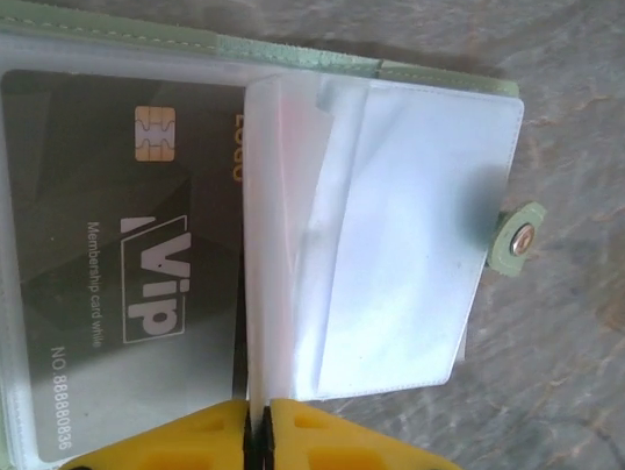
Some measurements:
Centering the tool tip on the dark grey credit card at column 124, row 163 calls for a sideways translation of 3 cm left.
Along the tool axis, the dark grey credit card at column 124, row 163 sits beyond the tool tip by 2 cm.
